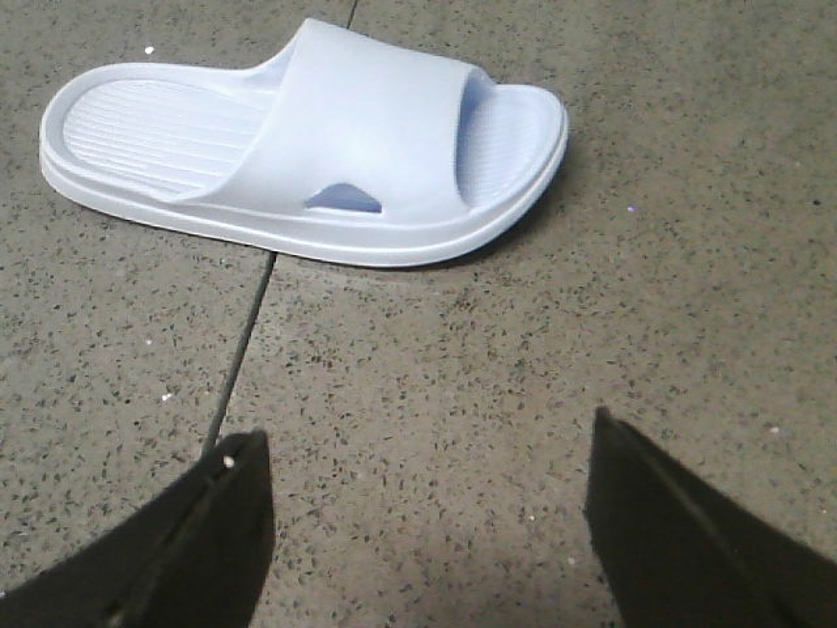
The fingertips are 11 cm off the floor.
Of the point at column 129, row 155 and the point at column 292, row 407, the point at column 129, row 155 is higher.
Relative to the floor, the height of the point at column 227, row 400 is 0 cm.
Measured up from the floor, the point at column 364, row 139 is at 4 cm.
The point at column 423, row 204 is 3 cm above the floor.
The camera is 22 cm above the floor.
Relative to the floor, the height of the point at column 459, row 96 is 4 cm.
